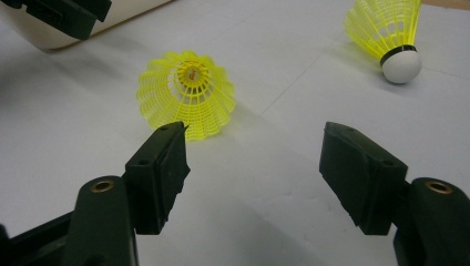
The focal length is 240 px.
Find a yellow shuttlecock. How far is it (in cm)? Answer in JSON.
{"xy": [185, 91], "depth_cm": 20.0}
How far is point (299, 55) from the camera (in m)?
0.24
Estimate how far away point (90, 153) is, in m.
0.18
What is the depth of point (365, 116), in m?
0.18
